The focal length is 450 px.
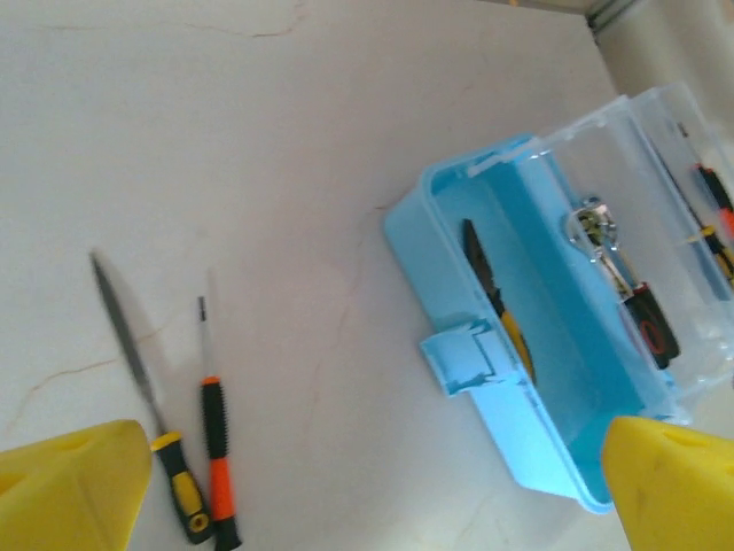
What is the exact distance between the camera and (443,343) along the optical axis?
1.111 ft

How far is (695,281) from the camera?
0.373 metres

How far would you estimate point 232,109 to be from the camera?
0.335m

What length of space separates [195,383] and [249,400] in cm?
3.4

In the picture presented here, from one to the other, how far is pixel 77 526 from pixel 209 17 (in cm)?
37.3

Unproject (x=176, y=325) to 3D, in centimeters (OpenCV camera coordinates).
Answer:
(-11.7, 3.1, 27.5)

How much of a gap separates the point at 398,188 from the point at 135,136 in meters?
0.202

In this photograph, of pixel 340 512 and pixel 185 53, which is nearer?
pixel 340 512

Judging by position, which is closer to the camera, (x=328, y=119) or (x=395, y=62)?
(x=328, y=119)

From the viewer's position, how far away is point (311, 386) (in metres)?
0.304

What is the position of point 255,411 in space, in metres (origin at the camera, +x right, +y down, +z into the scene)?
(-0.071, 0.086, 0.283)

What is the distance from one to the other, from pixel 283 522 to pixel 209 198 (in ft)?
0.703

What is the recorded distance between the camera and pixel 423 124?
423mm

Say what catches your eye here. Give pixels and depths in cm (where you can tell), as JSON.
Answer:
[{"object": "yellow-handled pliers", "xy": [513, 333]}, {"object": "orange-handled screwdriver", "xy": [215, 459], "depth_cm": 25.7}]

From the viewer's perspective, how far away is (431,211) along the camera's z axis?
0.302 m

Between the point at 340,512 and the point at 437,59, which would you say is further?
the point at 437,59

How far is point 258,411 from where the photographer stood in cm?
28.4

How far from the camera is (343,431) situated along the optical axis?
0.306 metres
